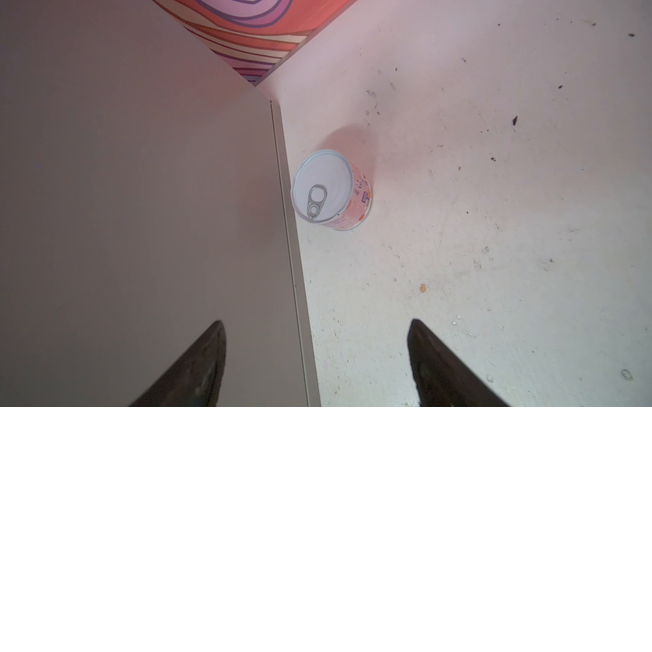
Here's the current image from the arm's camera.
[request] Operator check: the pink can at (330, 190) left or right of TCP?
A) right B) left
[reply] A
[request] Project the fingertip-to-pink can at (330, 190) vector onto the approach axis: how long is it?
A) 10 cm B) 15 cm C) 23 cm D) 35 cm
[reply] B
